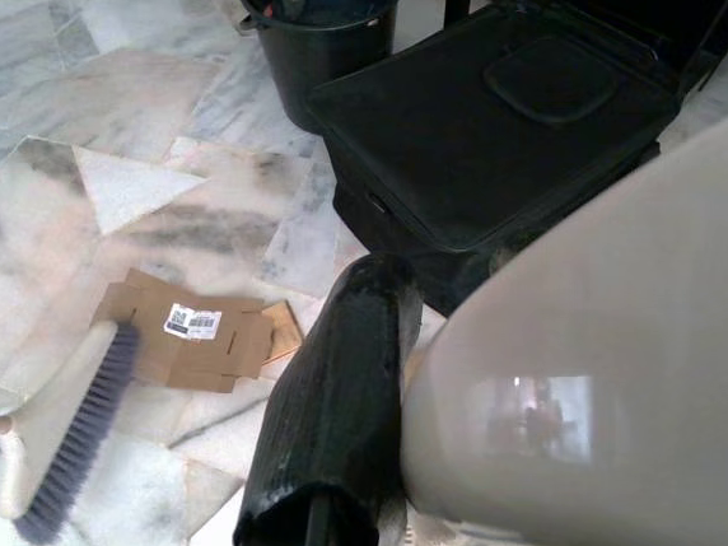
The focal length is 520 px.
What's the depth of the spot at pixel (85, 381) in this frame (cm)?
65.9
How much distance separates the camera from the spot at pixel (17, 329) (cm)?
86.5
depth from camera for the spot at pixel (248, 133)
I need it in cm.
104.8
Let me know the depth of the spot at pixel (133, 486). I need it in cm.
73.2
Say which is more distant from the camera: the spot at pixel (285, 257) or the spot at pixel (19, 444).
spot at pixel (285, 257)
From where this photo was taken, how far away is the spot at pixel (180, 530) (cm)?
70.2
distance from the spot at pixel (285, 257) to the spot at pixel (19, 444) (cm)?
45.4
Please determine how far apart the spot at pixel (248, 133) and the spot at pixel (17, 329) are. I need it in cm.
53.8
